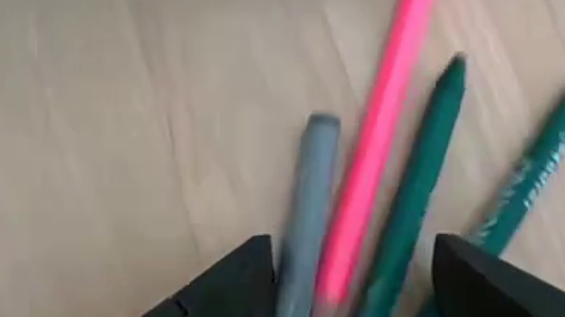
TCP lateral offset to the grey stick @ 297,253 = left by 1.2 cm
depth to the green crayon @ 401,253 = 9.9 cm
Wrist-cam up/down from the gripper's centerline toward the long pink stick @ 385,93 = up
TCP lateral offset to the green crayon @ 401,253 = right by 0.9 cm
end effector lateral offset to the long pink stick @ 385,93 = right by 0.7 cm
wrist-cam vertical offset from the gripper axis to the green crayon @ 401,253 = up by 0.6 cm
